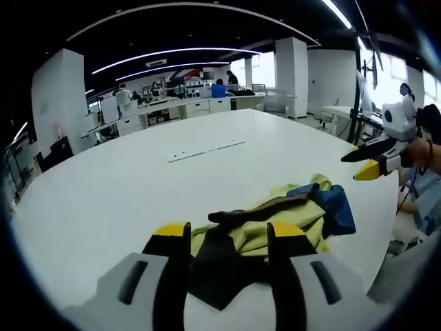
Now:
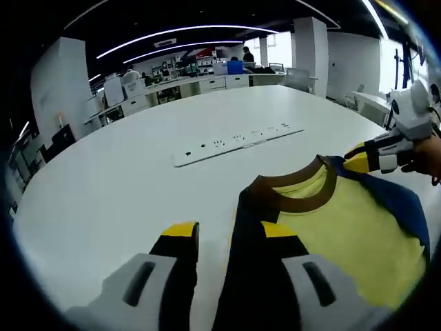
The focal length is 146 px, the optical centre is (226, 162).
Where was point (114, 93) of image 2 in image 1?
[110, 112]
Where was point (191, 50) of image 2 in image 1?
[180, 70]
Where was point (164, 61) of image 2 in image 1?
[154, 81]
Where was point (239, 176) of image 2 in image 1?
[200, 165]
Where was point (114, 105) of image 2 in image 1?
[110, 122]
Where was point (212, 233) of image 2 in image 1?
[184, 185]
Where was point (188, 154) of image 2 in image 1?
[176, 157]
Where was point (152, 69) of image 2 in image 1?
[143, 88]
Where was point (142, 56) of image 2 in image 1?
[134, 74]
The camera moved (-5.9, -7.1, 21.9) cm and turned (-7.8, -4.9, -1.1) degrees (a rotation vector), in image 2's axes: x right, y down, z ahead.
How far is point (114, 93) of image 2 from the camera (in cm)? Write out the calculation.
Match in image 1: (110, 112)
Lens distortion: too large to triangulate
Depth ≈ 138.5 cm
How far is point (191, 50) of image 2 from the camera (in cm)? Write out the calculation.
Match in image 1: (180, 70)
Lens distortion: too large to triangulate
Depth ≈ 453.7 cm
